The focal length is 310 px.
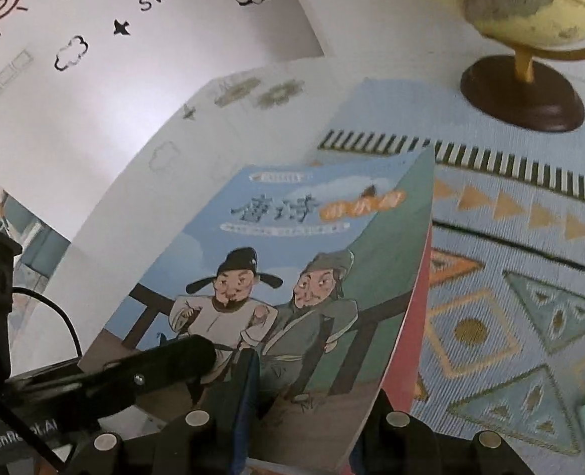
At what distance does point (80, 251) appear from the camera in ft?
1.343

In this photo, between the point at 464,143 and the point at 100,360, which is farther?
the point at 464,143

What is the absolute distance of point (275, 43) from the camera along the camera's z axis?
5.592ft

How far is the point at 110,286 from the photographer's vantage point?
30.8cm

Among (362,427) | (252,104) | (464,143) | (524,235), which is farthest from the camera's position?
(252,104)

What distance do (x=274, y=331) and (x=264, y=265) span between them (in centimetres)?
4.5

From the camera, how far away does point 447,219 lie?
186 mm

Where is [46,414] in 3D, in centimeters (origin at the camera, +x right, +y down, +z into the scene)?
(-8.4, 5.5, 6.6)

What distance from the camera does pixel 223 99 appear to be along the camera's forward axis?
48.7 cm

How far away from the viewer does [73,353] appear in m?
0.275

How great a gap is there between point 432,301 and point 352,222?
64 mm

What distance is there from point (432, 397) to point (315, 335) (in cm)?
7.4

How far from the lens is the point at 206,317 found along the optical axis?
0.156 m

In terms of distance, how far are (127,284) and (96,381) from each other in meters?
0.226

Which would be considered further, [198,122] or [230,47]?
[230,47]

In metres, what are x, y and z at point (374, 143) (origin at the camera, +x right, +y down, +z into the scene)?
(0.071, -0.084, 0.258)

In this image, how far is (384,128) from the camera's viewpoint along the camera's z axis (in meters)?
0.265

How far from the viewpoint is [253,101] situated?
0.422 meters

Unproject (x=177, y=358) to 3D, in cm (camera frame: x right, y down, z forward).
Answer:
(-5.1, 5.2, 12.2)

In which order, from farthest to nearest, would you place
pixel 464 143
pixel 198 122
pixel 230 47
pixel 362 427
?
pixel 230 47 → pixel 198 122 → pixel 464 143 → pixel 362 427

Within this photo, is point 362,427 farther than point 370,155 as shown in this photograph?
No

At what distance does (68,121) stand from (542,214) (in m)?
1.445

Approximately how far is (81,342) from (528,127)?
50.2 cm
